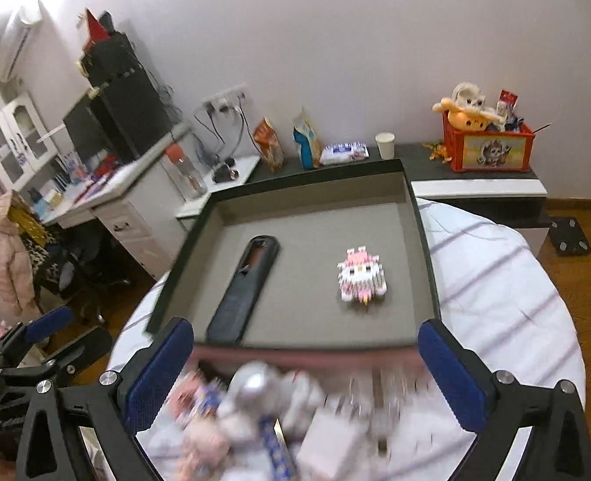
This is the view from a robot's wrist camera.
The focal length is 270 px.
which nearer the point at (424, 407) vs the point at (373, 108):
The point at (424, 407).
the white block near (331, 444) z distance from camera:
0.153 metres.
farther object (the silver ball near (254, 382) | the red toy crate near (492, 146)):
The red toy crate.
